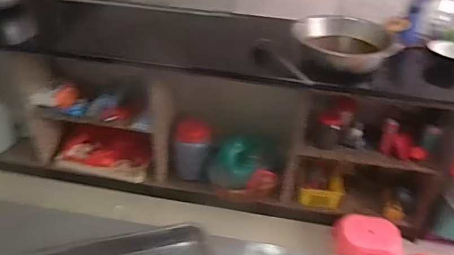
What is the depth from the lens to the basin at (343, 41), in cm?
173.3
